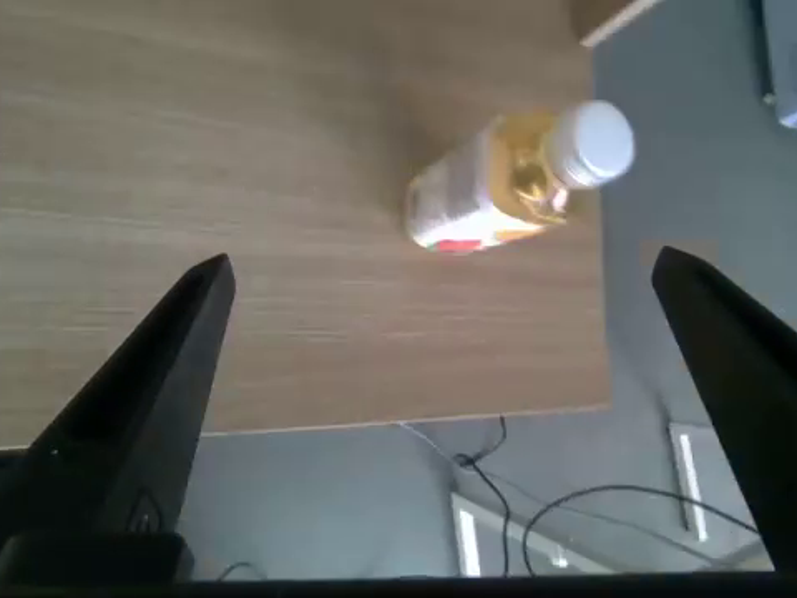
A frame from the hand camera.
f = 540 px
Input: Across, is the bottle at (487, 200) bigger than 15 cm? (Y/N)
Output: N.
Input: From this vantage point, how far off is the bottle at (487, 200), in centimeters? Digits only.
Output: 31.1
